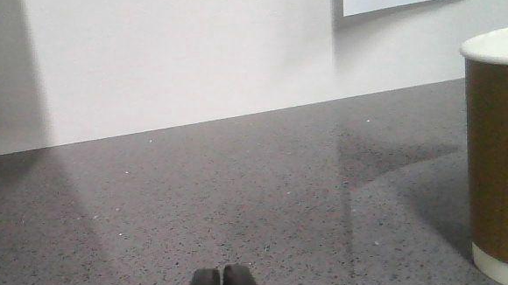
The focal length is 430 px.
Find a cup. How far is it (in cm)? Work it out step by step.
Pixel: (489, 161)
Endpoints: (483, 33), (483, 274)
Apparent size = 274 - 33 = 241 px
True size ≈ 13.6 cm
Distance from the camera = focal length · true size / apparent size = 430 · 13.6 / 241 = 24.3 cm
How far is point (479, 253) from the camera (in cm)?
25.6
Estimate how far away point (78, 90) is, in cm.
62.7
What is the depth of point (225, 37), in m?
0.60
